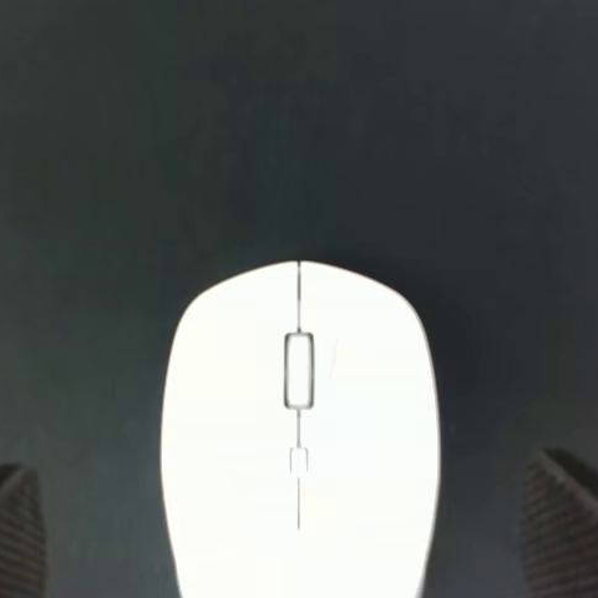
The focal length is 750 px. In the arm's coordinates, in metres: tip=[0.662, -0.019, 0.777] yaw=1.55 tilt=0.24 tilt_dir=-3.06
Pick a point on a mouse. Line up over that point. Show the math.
Mouse: at (300, 425)
Spot straight below the gripper: (280, 423)
Error right in the picture ≈ 0.005 m
Error up in the picture ≈ 0.000 m
Picture right, in the arm's axes = (cos(yaw), sin(yaw)) = (cos(1.55), sin(1.55)) = (0.021, 1.000)
Picture up, in the arm's axes = (-sin(yaw), cos(yaw)) = (-1.000, 0.021)
Move = error right * picture right + error up * picture up = 0.005 * (0.021, 1.000) + 0.000 * (-1.000, 0.021) = (0.000, 0.005) m
Goal = tip + move = (0.662, -0.019) + (0.000, 0.005) = (0.662, -0.014) m
Length of the move = sqrt(0.000^2 + 0.005^2) = 0.005 m
Lined up before the move (within 0.02 m)? 0.005 < 0.02, so yes
